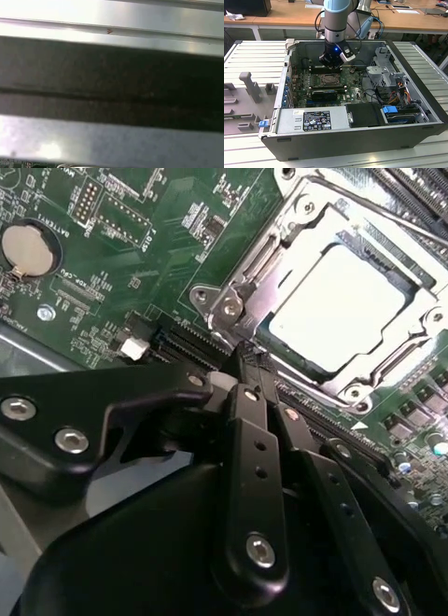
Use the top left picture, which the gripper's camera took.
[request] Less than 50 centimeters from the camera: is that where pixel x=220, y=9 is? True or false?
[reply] True
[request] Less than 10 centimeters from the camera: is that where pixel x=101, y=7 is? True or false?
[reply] False
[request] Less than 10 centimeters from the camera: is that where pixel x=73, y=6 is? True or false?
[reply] False
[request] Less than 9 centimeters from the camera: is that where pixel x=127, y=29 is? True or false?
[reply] False
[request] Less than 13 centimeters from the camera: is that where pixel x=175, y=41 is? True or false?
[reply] False
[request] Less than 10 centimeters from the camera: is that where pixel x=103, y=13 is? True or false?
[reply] False
